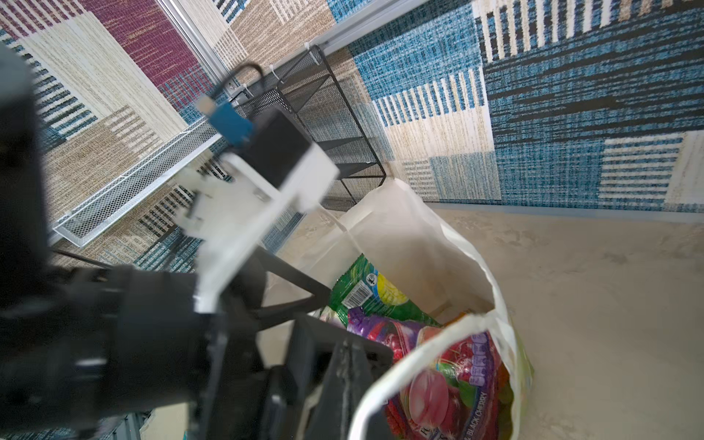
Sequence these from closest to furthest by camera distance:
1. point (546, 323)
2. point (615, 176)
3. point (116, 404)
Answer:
point (116, 404), point (546, 323), point (615, 176)

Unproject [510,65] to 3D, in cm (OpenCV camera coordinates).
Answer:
(23.5, -20.5, 35.7)

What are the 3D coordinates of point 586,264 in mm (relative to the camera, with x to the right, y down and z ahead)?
(343, 64, 355)

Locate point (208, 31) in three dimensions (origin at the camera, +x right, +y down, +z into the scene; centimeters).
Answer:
(-35.3, -43.9, 62.4)

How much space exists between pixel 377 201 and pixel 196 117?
66.7 cm

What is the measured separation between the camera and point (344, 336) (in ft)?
0.376

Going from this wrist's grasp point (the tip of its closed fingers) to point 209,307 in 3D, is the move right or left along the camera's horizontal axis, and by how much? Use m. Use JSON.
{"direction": "left", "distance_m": 0.063}

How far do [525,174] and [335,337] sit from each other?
49.2 centimetres

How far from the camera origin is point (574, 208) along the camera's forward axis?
433mm

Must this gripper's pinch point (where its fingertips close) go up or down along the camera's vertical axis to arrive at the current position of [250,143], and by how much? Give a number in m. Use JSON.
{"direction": "up", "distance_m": 0.082}

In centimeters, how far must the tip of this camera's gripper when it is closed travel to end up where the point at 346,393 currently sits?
2.5

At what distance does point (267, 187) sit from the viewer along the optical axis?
11.4cm

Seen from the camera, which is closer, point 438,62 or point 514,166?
point 438,62

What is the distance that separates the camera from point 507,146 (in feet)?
1.437

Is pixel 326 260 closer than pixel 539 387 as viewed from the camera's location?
Yes

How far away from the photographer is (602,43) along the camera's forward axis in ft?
0.970

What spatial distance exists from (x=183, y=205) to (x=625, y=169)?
0.916m

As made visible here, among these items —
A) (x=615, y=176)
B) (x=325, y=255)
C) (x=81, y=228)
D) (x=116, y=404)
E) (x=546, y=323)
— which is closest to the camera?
(x=116, y=404)

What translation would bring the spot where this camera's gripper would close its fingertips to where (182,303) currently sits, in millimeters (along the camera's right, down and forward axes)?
(-74, -14, 19)

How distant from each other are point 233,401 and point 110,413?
45mm

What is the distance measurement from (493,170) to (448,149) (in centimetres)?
9.2

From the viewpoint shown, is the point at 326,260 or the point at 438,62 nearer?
the point at 326,260

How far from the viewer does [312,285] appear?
0.660ft

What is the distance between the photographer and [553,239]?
1.308ft

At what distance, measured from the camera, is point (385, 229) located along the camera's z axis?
264 millimetres

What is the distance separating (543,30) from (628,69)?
0.107 metres

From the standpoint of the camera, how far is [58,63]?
50.0 centimetres
